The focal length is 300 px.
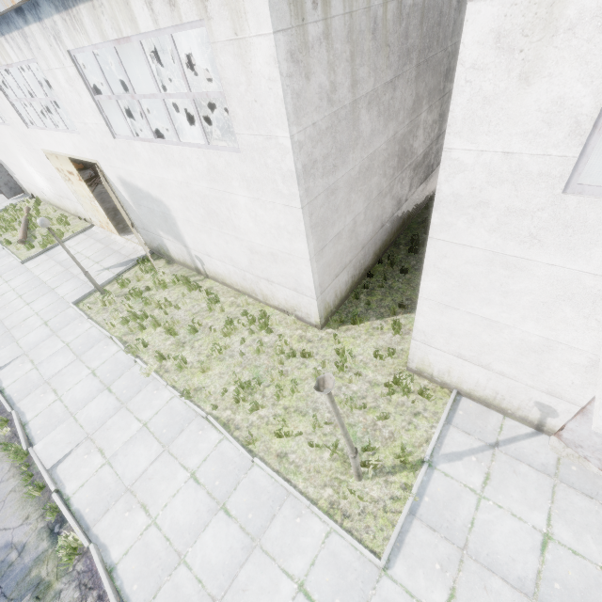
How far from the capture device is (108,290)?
11508 millimetres

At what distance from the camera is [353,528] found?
5.52 meters

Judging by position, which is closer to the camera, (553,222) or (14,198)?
(553,222)

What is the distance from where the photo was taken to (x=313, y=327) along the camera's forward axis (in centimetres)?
908

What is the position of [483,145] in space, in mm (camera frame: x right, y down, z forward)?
(2228, -1896, 3666)

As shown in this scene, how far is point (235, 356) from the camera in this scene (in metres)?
8.73

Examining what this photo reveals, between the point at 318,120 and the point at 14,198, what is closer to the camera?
the point at 318,120

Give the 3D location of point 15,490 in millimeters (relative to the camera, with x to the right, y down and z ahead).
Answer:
(-6591, 4376, 6949)

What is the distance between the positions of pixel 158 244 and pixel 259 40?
9.78 metres

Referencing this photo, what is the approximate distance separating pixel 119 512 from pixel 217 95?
28.4ft

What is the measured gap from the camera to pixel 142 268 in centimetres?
1228

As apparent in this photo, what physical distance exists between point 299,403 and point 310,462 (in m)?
1.36

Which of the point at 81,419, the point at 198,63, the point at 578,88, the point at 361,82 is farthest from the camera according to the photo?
the point at 198,63

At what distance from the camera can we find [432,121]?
411 inches

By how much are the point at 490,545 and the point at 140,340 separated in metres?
9.66

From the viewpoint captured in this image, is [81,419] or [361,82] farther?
[81,419]

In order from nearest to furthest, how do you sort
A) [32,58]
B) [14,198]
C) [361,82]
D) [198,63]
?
[361,82] → [32,58] → [14,198] → [198,63]

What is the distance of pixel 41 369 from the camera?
374 inches

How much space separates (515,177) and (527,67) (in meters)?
1.12

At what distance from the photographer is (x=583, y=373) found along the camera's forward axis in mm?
4781

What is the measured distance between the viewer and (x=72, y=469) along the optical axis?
23.3 feet

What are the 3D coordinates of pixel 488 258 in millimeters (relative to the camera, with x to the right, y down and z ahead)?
(2815, -642, 4516)

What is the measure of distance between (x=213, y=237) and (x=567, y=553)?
404 inches
